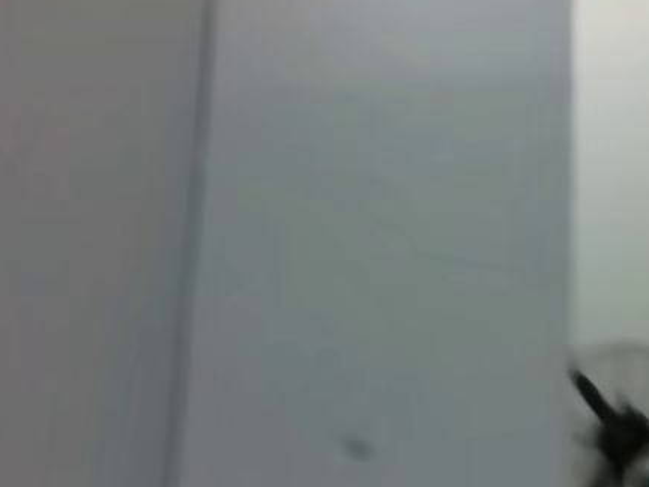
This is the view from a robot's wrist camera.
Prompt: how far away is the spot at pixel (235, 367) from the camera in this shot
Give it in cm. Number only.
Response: 96

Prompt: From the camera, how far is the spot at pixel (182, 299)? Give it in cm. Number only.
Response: 91

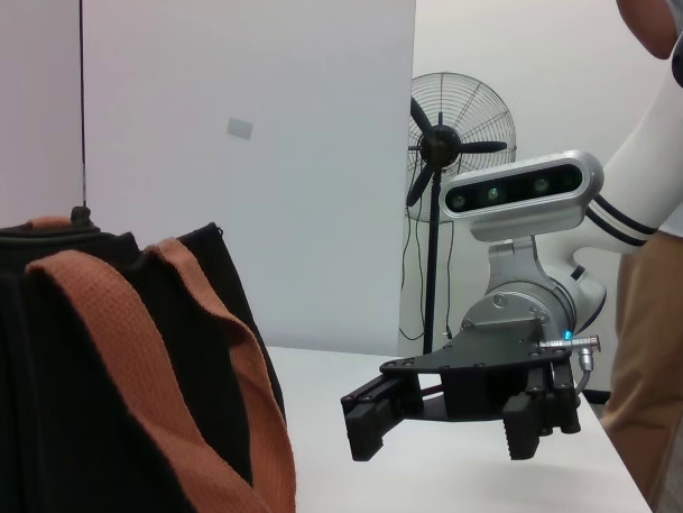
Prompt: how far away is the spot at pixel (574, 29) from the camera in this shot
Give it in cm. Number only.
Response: 207

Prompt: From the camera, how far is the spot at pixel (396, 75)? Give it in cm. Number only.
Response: 77

